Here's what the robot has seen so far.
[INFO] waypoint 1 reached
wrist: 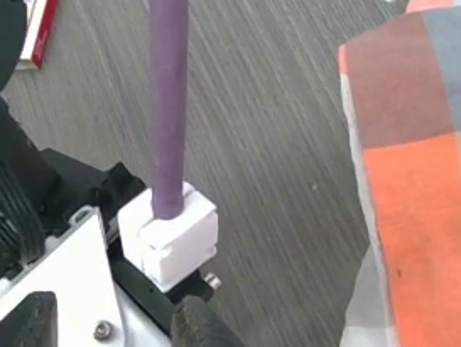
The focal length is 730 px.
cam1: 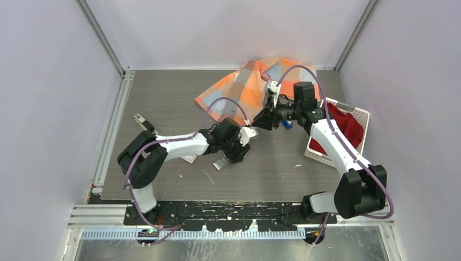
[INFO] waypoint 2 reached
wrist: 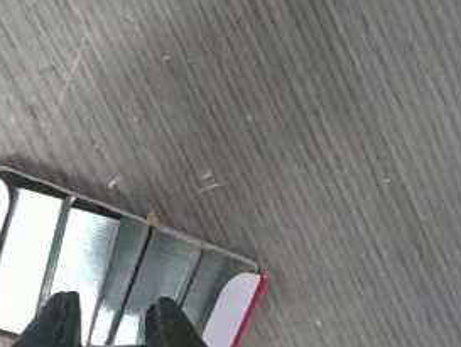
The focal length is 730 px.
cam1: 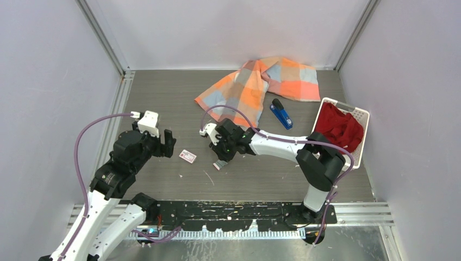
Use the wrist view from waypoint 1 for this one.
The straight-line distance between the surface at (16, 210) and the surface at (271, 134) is 19.3 cm.
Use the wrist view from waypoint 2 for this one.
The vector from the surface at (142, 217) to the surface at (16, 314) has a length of 3.9 cm.
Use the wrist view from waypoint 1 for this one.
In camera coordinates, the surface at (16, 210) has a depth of 22.0 cm.
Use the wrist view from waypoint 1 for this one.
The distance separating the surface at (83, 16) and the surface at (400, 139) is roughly 22.2 cm.
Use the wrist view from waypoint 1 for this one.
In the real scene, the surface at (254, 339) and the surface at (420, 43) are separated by 15.0 cm, point to point.
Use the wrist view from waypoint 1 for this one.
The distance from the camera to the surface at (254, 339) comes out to 34.9 cm.
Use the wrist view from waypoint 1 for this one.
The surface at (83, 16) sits 44.0 cm from the camera.
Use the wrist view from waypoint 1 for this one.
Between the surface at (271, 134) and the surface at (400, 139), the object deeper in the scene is the surface at (271, 134).
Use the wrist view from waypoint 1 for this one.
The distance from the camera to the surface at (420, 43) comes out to 31.4 cm.
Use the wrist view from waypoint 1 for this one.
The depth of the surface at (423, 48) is 31.2 cm.
